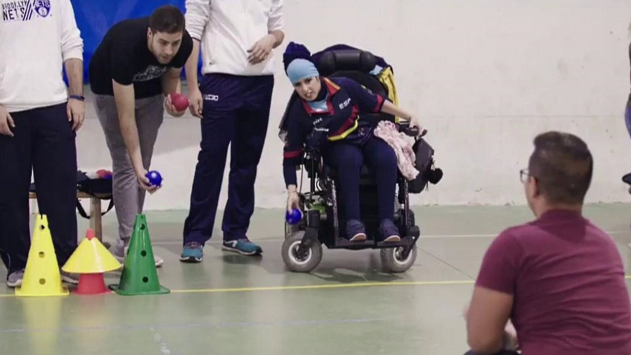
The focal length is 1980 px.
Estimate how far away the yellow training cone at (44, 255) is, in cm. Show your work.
Edge pixels: (42, 214), (41, 296)
True size ≈ 34.3 cm
Size in pixels = √((42 − 41)² + (296 − 214)²) = 82 px
Depth = focal length × true size ÷ size in pixels = 1980 × 34.3 ÷ 82 = 828.2 cm
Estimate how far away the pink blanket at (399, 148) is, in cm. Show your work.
Edge pixels: (379, 122), (416, 176)
True size ≈ 30.6 cm
Size in pixels = √((416 − 379)² + (176 − 122)²) = 65 px
Depth = focal length × true size ÷ size in pixels = 1980 × 30.6 ÷ 65 = 932.1 cm
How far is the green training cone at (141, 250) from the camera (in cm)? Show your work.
Edge pixels: (139, 214), (165, 293)
True size ≈ 35.7 cm
Size in pixels = √((165 − 139)² + (293 − 214)²) = 83 px
Depth = focal length × true size ÷ size in pixels = 1980 × 35.7 ÷ 83 = 851.6 cm
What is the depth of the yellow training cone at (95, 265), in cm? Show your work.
Edge pixels: (106, 248), (76, 293)
True size ≈ 23.0 cm
Size in pixels = √((106 − 76)² + (293 − 248)²) = 54 px
Depth = focal length × true size ÷ size in pixels = 1980 × 23.0 ÷ 54 = 843.3 cm
